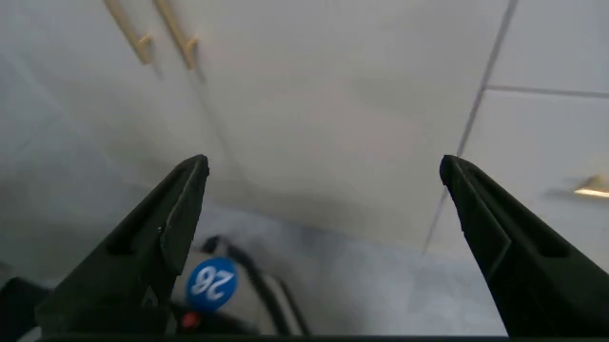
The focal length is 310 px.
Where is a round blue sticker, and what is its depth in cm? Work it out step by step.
Location: (212, 280)
Edges: (209, 311), (213, 259)
Size in pixels = √((213 − 209)² + (311 − 259)²) = 52 px
True size ≈ 9.4 cm
Distance = focal length × true size / size in pixels = 310 × 9.4 / 52 = 56.0 cm
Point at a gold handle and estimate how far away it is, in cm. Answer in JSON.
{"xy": [185, 44], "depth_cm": 40.9}
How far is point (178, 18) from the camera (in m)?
0.39
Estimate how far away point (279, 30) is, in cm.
35.3
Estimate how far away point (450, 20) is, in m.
0.28
